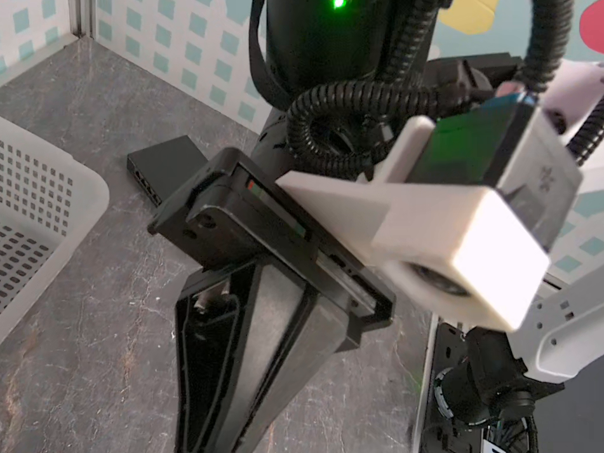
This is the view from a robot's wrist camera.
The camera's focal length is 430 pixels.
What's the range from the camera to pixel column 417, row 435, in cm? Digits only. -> 51.8
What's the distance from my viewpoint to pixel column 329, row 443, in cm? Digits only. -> 47.1
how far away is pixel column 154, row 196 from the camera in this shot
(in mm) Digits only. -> 559
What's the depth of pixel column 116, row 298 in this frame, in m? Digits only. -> 0.471
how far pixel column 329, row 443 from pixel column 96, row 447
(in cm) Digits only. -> 24.4
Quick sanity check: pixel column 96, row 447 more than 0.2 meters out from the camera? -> yes
